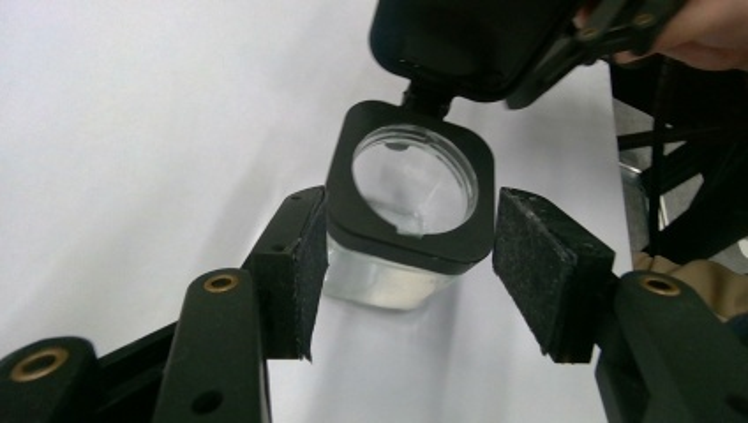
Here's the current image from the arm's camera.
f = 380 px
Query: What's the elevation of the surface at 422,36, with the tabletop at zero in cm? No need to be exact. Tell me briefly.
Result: Its height is 11 cm.
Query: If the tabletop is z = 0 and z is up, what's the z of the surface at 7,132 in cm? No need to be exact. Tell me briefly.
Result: It's 0 cm up.
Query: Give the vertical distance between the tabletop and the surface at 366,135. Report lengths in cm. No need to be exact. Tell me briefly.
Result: It's 8 cm up.
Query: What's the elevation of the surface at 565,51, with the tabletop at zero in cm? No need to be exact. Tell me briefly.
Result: It's 11 cm up.
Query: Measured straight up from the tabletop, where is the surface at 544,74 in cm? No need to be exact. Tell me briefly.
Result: It's 10 cm up.
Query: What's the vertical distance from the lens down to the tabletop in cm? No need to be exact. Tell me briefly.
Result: The camera is at 21 cm.
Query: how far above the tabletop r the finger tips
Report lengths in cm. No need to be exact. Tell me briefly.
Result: The tips are 12 cm up.
